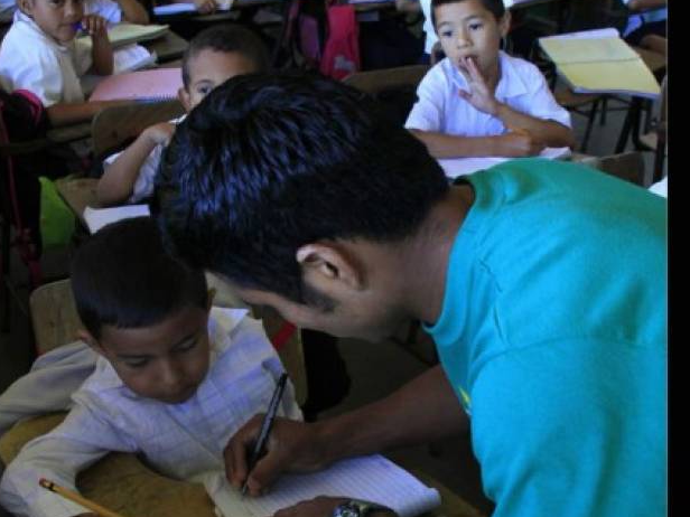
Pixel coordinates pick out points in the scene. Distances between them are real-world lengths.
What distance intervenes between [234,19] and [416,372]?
2525 mm

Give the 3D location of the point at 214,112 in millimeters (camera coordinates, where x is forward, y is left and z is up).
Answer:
(936, 128, 144)

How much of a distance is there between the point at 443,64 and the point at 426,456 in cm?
112

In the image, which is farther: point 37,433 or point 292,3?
point 292,3

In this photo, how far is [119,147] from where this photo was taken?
2574 mm

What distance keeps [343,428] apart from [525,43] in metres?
4.11

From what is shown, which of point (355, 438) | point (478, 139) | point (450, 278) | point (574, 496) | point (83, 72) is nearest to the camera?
point (574, 496)

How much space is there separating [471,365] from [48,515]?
22.6 inches

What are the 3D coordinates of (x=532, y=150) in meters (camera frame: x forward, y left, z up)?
(2.53, -0.49, 0.28)

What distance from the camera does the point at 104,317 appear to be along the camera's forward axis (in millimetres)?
1418

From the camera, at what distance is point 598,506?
0.76 m

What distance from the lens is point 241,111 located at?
925mm

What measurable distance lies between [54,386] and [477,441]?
2.63 ft

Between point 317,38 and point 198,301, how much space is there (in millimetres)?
3753

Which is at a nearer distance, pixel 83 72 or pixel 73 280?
pixel 73 280

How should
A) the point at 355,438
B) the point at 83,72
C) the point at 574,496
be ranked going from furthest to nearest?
1. the point at 83,72
2. the point at 355,438
3. the point at 574,496

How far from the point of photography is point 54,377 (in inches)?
56.3

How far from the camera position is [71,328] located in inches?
64.8

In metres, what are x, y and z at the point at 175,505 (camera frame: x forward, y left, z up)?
(1.20, 0.21, -0.31)

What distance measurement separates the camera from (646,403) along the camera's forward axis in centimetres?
76

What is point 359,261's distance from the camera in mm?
909

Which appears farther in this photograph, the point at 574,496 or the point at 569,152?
the point at 569,152

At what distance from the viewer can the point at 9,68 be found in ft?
9.81
